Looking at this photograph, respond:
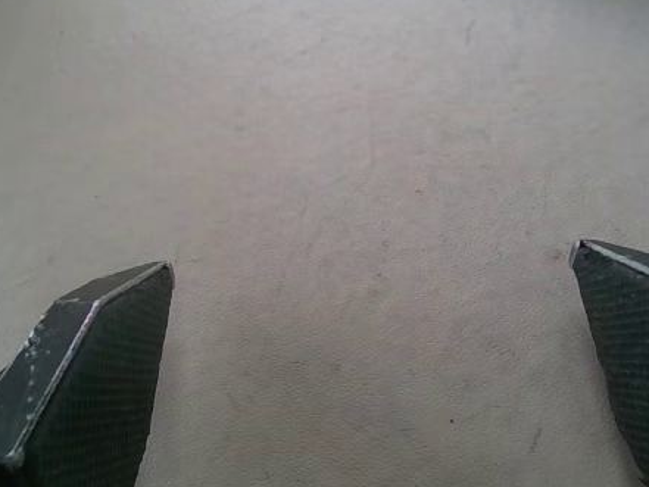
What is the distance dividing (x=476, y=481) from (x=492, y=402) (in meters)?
0.015

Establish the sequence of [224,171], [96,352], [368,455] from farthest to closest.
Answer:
[224,171] > [368,455] > [96,352]

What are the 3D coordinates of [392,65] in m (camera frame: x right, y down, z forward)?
(0.020, -0.052, 0.168)

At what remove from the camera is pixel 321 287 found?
122 mm

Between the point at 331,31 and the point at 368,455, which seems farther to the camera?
the point at 331,31

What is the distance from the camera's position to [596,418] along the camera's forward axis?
3.90 inches

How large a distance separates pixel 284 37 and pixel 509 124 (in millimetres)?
79

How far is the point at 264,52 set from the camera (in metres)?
0.180

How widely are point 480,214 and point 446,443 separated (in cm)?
5.3

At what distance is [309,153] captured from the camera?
0.149 m

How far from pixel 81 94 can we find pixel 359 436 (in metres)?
0.137

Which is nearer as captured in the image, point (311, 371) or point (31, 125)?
point (311, 371)

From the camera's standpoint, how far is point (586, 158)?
0.138 m

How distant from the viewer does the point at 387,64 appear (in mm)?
169

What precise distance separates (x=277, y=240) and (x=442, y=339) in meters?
0.043

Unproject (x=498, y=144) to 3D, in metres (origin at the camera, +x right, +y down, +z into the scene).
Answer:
(0.043, -0.024, 0.143)

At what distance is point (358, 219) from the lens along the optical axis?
133 mm

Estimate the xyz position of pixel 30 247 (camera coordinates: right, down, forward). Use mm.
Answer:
(-71, 1, 139)

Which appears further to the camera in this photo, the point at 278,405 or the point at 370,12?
the point at 370,12

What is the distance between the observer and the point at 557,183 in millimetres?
134

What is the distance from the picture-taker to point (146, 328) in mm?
87

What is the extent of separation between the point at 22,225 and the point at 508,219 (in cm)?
11.7

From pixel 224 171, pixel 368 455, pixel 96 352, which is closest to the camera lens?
pixel 96 352
